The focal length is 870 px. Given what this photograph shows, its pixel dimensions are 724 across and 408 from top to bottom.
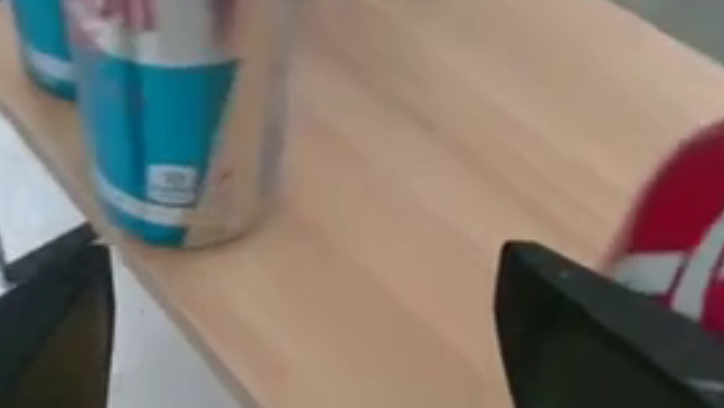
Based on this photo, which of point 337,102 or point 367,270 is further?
point 337,102

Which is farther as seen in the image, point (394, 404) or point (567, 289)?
point (394, 404)

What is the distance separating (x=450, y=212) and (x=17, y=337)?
6.95 inches

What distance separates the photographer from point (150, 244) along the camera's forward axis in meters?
0.222

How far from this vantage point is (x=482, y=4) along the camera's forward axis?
30.8cm

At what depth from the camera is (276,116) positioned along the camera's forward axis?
8.05 inches

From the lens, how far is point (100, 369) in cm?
9.2

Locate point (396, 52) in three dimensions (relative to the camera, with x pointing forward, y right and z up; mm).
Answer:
(286, 10, 50)

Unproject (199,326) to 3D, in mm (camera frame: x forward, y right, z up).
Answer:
(212, -41, -30)

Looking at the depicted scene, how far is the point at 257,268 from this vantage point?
0.738 ft

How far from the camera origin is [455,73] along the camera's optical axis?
0.282 metres

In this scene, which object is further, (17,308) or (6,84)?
(6,84)

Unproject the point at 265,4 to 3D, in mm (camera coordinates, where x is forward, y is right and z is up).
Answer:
(173, -20, 41)

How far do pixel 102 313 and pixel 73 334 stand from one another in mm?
10

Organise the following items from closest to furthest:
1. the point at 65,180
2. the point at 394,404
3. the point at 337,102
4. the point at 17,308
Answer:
the point at 17,308 < the point at 394,404 < the point at 65,180 < the point at 337,102

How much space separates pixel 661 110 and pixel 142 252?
164 mm

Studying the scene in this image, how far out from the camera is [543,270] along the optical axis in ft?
0.319

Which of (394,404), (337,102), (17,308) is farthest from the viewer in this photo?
(337,102)

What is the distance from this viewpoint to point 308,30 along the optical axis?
28.9 cm

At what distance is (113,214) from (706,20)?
1.984 meters

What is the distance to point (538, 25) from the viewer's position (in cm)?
30.3

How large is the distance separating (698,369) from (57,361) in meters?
0.055

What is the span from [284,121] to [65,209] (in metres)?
0.250
